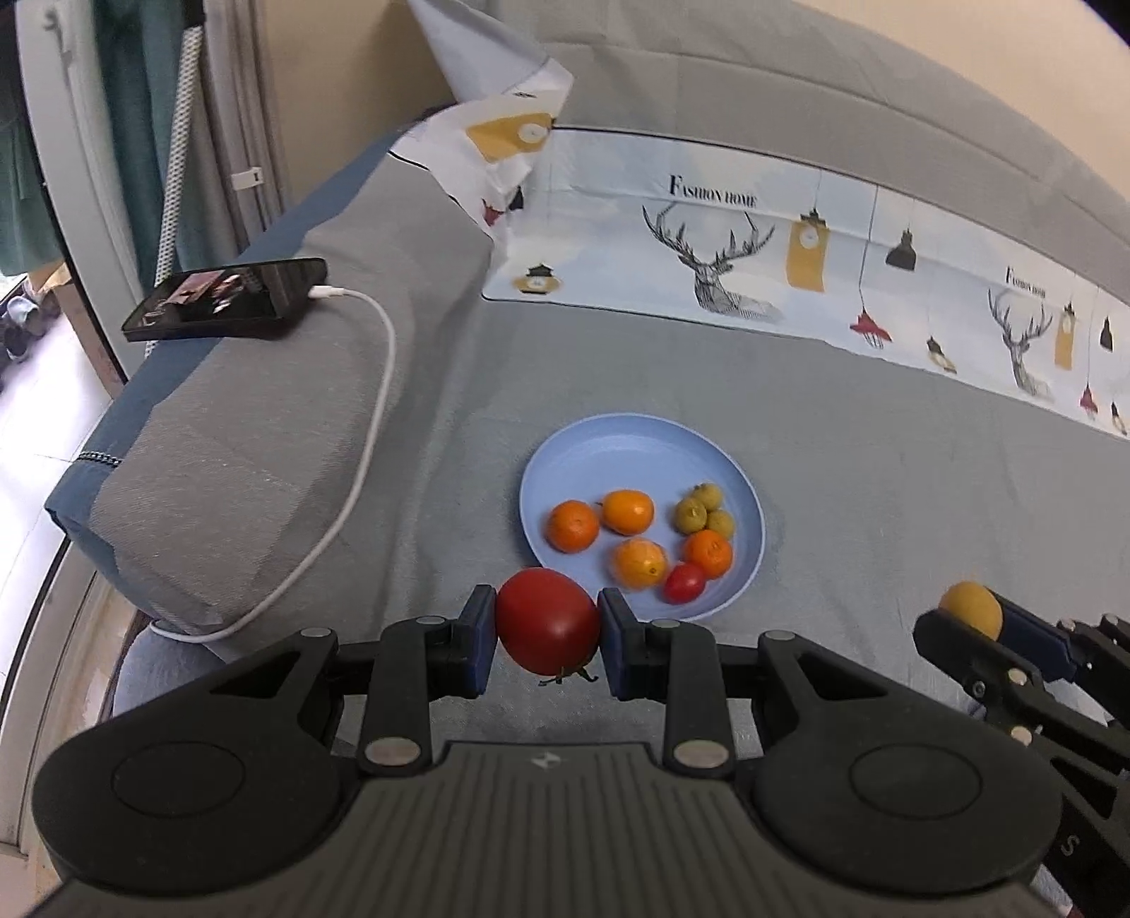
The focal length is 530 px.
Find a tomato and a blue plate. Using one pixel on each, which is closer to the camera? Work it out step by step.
Tomato: at (548, 622), depth ≈ 12.9 cm
Blue plate: at (749, 495), depth ≈ 40.5 cm
Comparison: 12.9 < 40.5
Answer: tomato
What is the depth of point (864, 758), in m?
0.053
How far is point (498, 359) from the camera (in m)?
0.520
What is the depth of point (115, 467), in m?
0.196
